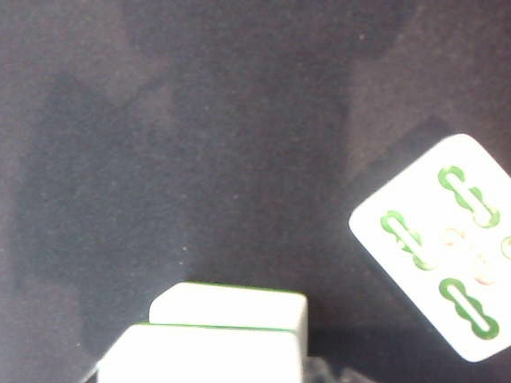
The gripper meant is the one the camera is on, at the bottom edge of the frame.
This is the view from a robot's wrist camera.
does the gripper need to shift right to line up with the white mahjong tiles at pixel 441,245
Write 1 for yes and 0 for no. -> 1
How far to go forward till I'm level with the white mahjong tiles at pixel 441,245, in centimetres? Digits only. -> 1.6
In the wrist-mounted camera's picture, how far above or below the tool's aim does the white mahjong tiles at pixel 441,245 appear, in centimetres? Digits only. Count down as positive. -> -2.7
